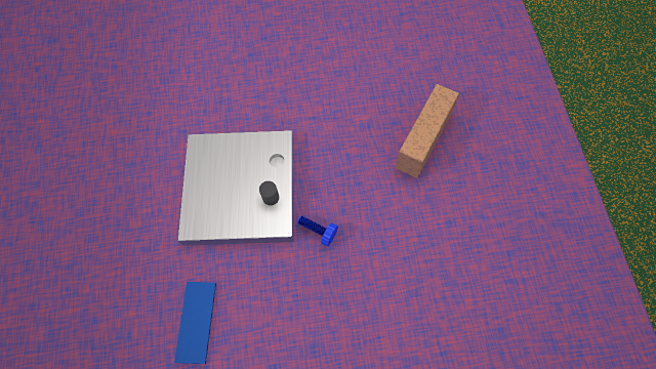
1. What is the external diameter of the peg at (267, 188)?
14 mm
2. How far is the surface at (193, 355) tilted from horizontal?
0 degrees
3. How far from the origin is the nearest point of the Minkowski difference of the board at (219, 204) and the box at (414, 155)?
91 mm
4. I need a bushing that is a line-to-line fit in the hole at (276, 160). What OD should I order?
13 mm
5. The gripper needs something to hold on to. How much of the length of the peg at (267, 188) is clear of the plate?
19 mm
